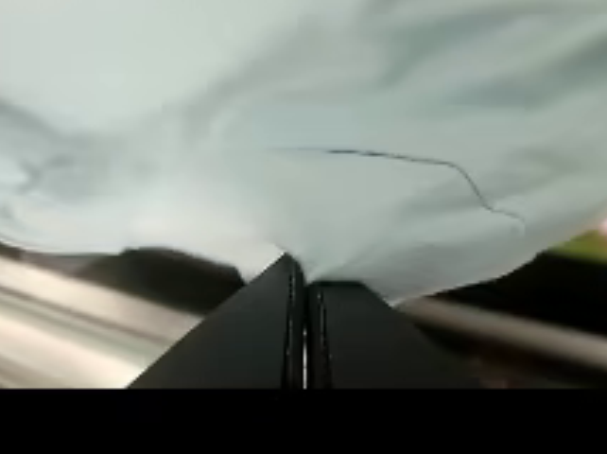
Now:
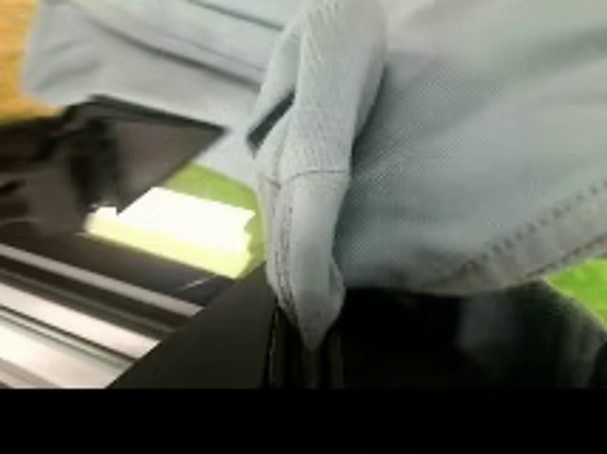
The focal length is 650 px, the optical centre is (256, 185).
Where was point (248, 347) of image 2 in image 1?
on the gripper
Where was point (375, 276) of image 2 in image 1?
moved
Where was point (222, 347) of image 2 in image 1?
on the gripper
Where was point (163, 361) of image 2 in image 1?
on the gripper
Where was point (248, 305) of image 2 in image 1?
on the gripper
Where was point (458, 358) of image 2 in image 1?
on the gripper
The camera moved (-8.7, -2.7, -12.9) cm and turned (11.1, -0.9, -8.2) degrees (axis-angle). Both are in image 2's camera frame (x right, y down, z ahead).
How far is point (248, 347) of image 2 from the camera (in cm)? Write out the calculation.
Match in image 1: it moves with the camera, so can't triangulate
Estimated depth ≈ 11.4 cm
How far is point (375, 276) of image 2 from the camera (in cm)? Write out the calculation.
Match in image 1: it moved, so can't triangulate
Estimated depth ≈ 15.3 cm
